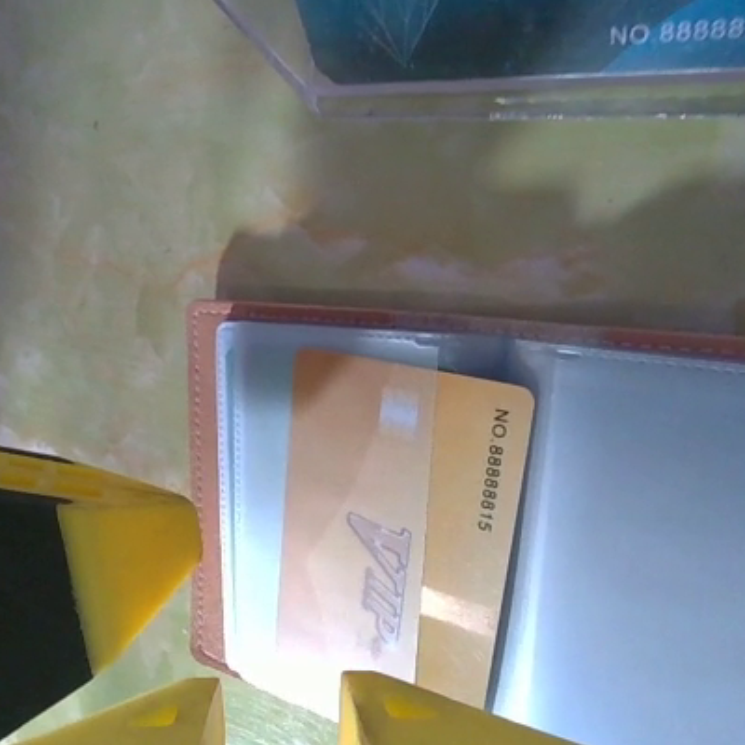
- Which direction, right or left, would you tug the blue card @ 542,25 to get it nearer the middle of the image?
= left
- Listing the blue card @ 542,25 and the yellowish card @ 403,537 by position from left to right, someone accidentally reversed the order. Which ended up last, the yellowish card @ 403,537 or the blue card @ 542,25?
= the yellowish card
